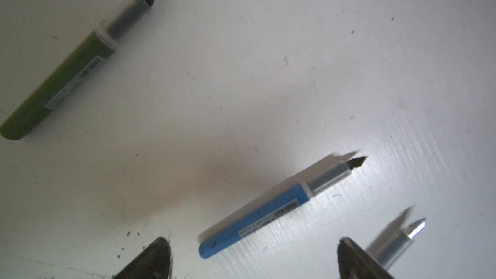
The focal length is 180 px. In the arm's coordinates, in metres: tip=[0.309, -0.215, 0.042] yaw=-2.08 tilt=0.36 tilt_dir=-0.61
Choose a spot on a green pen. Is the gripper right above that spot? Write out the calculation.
Green pen: at (60, 79)
Spot straight below the gripper: (251, 224)
Gap right in the image ≈ -0.105 m
Gap up in the image ≈ 0.082 m
Image right, in the arm's axes = (cos(yaw), sin(yaw)) = (cos(-2.08), sin(-2.08)) = (-0.487, -0.873)
Image up, in the arm's axes = (-sin(yaw), cos(yaw)) = (0.873, -0.487)
Move = gap right × image right + gap up × image up = -0.105 × (-0.487, -0.873) + 0.082 × (0.873, -0.487) = (0.123, 0.052) m
New position = tip + move = (0.309, -0.215) + (0.123, 0.052) = (0.432, -0.163) m
Length of the move = √(0.123² + 0.052²) = 0.134 m
Lined up (within 0.02 m)? 0.134 ≥ 0.02, so no
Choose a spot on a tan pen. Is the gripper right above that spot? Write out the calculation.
Tan pen: at (396, 244)
Spot straight below the gripper: (251, 224)
Gap right in the image ≈ 0.097 m
Gap up in the image ≈ -0.017 m
Image right, in the arm's axes = (cos(yaw), sin(yaw)) = (cos(-2.08), sin(-2.08)) = (-0.487, -0.873)
Image up, in the arm's axes = (-sin(yaw), cos(yaw)) = (0.873, -0.487)
Move = gap right × image right + gap up × image up = 0.097 × (-0.487, -0.873) + (-0.017) × (0.873, -0.487) = (-0.062, -0.076) m
New position = tip + move = (0.309, -0.215) + (-0.062, -0.076) = (0.247, -0.291) m
Length of the move = √((-0.062)² + (-0.076)²) = 0.098 m
Lined up (within 0.02 m)? 0.098 ≥ 0.02, so no
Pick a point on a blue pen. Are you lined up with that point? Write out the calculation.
Blue pen: at (277, 208)
Spot straight below the gripper: (251, 224)
Gap right in the image ≈ 0.016 m
Gap up in the image ≈ 0.010 m
Image right, in the arm's axes = (cos(yaw), sin(yaw)) = (cos(-2.08), sin(-2.08)) = (-0.487, -0.873)
Image up, in the arm's axes = (-sin(yaw), cos(yaw)) = (0.873, -0.487)
Move = gap right × image right + gap up × image up = 0.016 × (-0.487, -0.873) + 0.010 × (0.873, -0.487) = (0.001, -0.019) m
New position = tip + move = (0.309, -0.215) + (0.001, -0.019) = (0.310, -0.234) m
Length of the move = √(0.001² + (-0.019)²) = 0.019 m
Lined up (within 0.02 m)? 0.019 < 0.02, so yes
